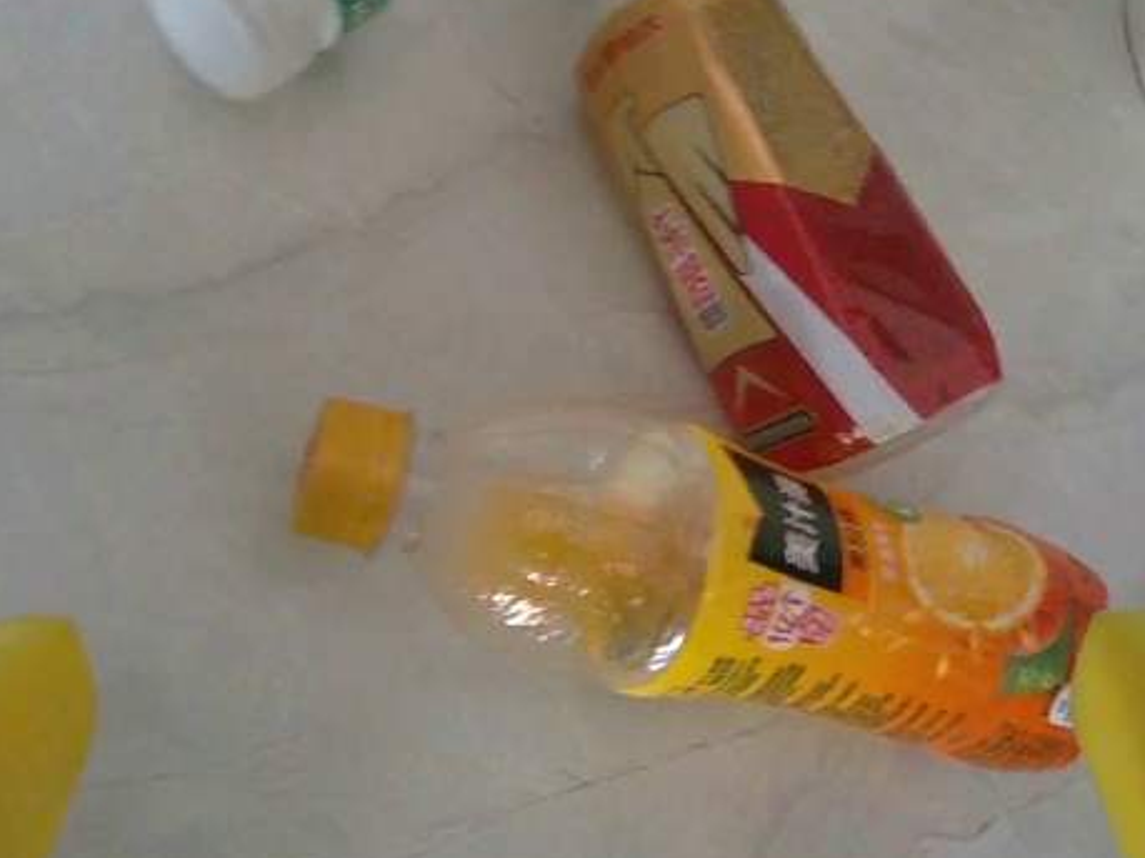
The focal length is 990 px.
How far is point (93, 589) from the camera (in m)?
0.209
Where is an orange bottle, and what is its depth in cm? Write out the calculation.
Pixel: (613, 541)
Endpoints: (670, 693), (727, 447)
Span in pixels = √((727 - 670)² + (693 - 447)²) = 253 px
Real span ≈ 5.4 cm
Distance = focal length · real span / span in pixels = 990 · 5.4 / 253 = 21.1 cm
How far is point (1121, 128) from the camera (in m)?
0.438
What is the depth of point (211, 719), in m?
0.209
